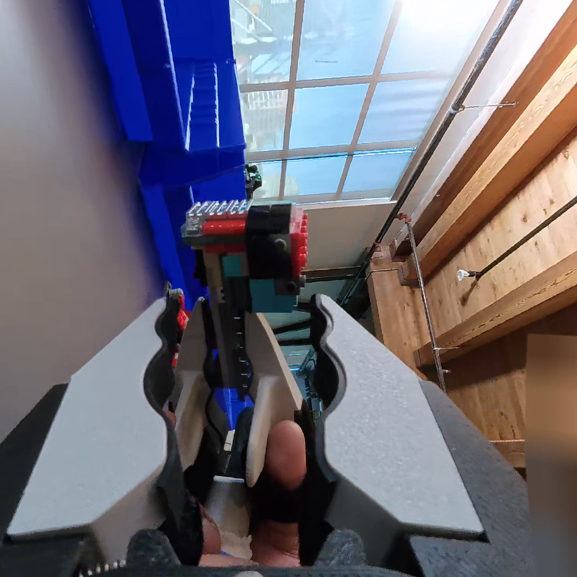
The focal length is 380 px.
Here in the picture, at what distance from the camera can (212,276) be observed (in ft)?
0.498

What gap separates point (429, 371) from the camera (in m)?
5.115

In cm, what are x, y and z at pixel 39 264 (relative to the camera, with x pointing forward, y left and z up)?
(16.6, 11.5, 1.0)

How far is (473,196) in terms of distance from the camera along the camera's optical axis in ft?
13.082

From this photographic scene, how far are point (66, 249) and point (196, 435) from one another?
0.121 metres

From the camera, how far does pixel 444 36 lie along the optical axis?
3254mm

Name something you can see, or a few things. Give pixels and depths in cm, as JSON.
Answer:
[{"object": "lego model", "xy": [249, 258], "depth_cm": 14.3}]

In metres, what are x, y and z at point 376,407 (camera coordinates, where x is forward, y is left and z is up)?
(0.085, -0.019, -0.027)

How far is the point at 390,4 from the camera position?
2.992 metres

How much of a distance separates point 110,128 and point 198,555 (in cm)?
29.8

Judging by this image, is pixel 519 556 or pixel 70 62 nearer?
pixel 519 556

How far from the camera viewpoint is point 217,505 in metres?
0.172

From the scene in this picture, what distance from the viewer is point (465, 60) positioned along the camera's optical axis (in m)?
3.427

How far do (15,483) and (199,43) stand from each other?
22.94 inches

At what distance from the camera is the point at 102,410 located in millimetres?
77

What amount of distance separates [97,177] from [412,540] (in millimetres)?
273
